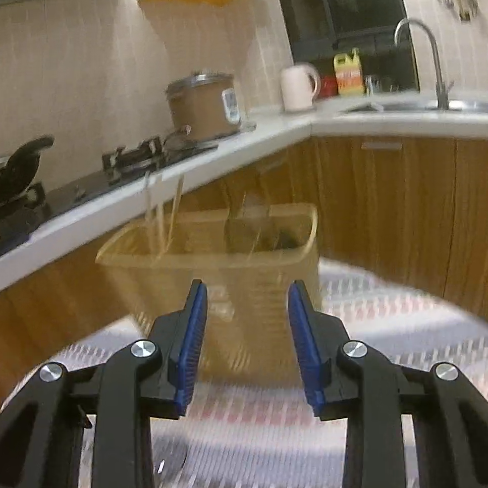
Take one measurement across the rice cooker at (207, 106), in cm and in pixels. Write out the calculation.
Real size: about 24.9 cm
Edges: (170, 113), (237, 101)
Apparent size = sqrt((237 - 170)^2 + (113 - 101)^2) = 68 px
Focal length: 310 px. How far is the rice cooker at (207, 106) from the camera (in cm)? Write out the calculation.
Depth = focal length * real size / apparent size = 310 * 24.9 / 68 = 113.5 cm
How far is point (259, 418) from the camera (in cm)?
23.1
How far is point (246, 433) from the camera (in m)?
0.218
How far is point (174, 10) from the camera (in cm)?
120.7
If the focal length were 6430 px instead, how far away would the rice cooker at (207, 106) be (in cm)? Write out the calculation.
Depth = focal length * real size / apparent size = 6430 * 24.9 / 68 = 2354.5 cm
